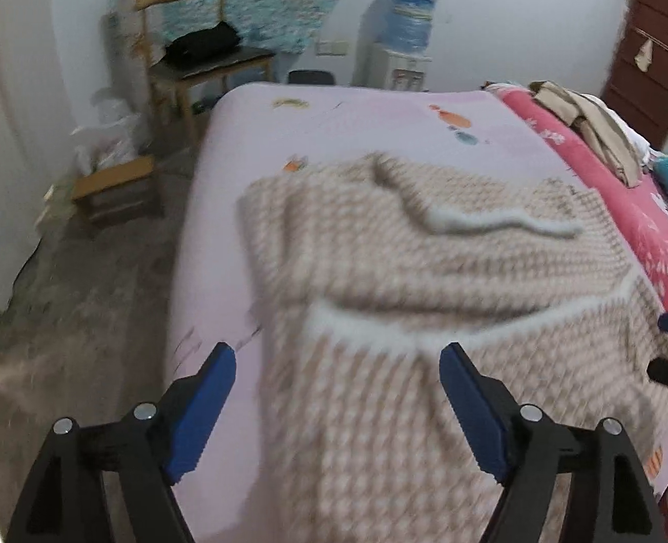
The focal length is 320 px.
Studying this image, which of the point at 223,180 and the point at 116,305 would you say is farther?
the point at 116,305

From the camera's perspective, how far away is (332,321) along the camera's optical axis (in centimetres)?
19.7

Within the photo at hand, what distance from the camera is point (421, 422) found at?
0.169 meters

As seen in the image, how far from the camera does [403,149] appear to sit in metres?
0.400

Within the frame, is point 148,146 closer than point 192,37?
No

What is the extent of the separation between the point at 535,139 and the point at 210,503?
2.273 ft

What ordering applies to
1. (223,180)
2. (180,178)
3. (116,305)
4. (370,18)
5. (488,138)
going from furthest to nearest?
(370,18)
(180,178)
(116,305)
(488,138)
(223,180)

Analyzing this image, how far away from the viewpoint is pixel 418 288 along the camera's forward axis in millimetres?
209

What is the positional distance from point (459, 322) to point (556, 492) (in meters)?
0.154

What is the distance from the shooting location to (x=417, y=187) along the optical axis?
282 millimetres

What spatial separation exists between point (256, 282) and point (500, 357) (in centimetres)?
19.2

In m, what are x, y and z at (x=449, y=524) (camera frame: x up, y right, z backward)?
(-0.147, 0.066, -0.129)

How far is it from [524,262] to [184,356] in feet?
0.942

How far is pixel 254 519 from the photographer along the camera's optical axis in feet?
0.471

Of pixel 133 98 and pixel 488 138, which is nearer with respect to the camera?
pixel 488 138

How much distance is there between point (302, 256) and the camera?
0.221 meters

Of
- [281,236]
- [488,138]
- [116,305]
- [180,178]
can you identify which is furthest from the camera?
[180,178]

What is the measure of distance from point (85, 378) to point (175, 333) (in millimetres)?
671

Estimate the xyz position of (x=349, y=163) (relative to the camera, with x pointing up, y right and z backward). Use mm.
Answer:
(117, 16, -324)

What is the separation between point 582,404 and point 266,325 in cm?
24.5

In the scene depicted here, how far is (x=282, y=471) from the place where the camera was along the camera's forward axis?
0.148 metres

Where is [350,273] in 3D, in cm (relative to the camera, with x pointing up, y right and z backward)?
(-0.1, 1.1, -20.9)

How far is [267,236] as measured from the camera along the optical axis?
9.94 inches
